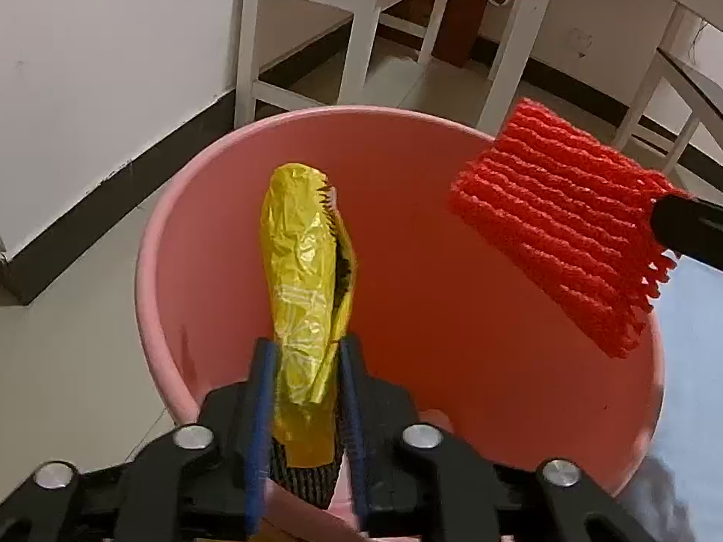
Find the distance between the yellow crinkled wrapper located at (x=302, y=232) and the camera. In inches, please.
Roughly 6 in from the viewpoint.
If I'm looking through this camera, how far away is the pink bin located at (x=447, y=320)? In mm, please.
Around 289 mm.
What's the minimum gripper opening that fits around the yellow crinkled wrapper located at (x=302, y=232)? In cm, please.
Somewhere near 2 cm.
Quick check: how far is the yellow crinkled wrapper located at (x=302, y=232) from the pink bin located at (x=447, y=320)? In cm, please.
About 19 cm.
